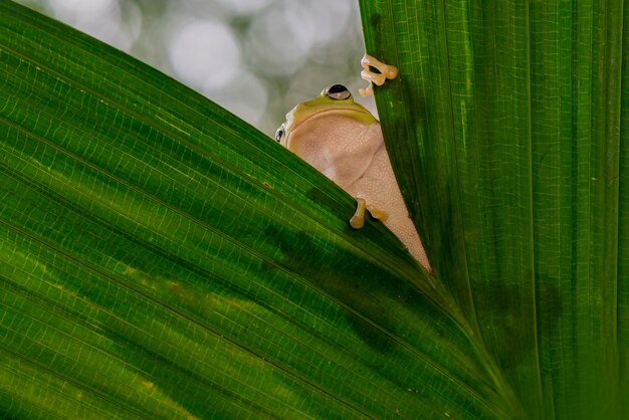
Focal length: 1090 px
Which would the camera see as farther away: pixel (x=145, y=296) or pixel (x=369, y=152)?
Pixel (x=369, y=152).
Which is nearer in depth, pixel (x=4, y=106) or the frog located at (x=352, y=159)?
Pixel (x=4, y=106).
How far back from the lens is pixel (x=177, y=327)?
20.7cm.
